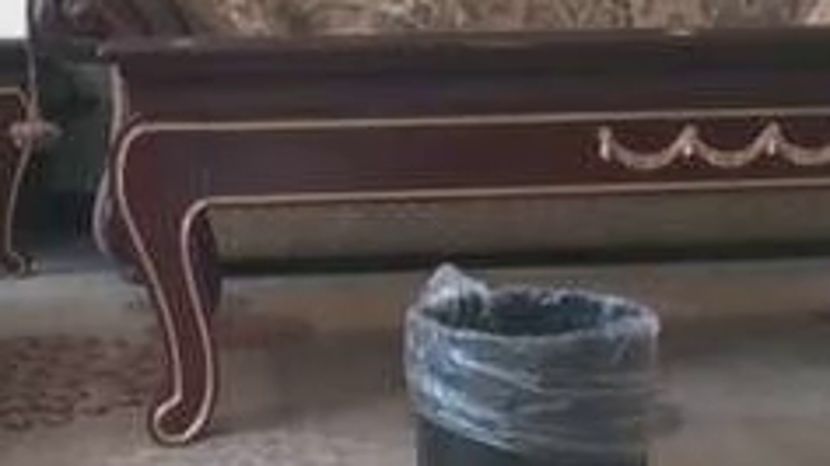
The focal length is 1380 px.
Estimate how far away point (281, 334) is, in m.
2.40
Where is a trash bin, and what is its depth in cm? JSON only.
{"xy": [530, 387], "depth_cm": 117.1}
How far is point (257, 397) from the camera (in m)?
1.99
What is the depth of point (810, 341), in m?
2.26
